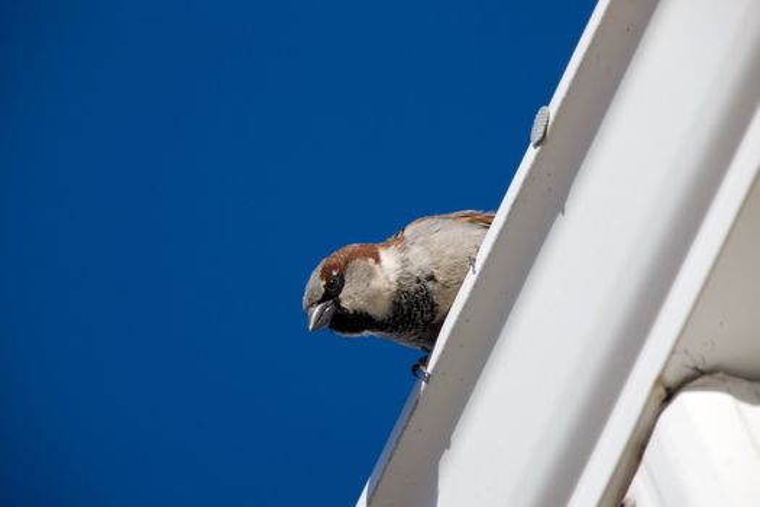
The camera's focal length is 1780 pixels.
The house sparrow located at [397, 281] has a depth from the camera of 0.55 m.
